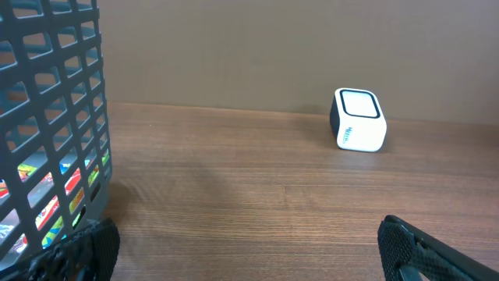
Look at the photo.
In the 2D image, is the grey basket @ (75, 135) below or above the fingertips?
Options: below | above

above

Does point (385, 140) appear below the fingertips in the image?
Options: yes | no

no

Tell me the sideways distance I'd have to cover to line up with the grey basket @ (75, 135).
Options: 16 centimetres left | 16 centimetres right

16 centimetres left

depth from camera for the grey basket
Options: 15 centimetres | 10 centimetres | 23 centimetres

23 centimetres

